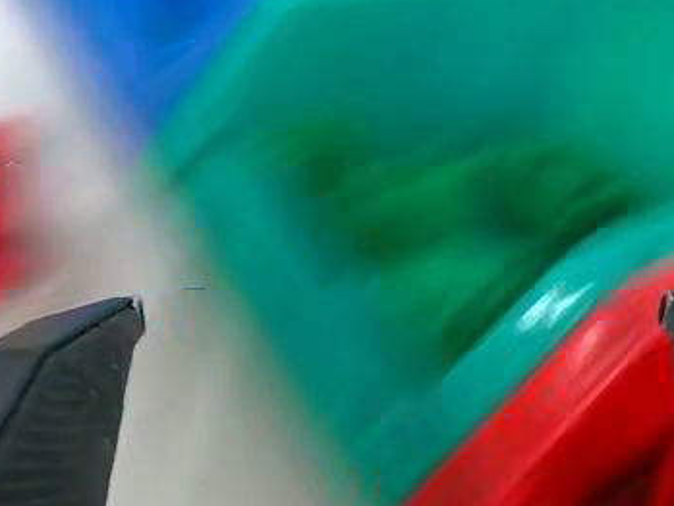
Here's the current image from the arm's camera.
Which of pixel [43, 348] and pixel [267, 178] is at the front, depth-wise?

Pixel [43, 348]

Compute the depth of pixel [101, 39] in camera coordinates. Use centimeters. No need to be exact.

25 cm

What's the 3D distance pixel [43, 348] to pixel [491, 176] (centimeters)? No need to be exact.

18 cm

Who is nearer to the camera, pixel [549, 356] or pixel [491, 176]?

Pixel [549, 356]

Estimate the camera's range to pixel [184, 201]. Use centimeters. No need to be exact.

20 cm

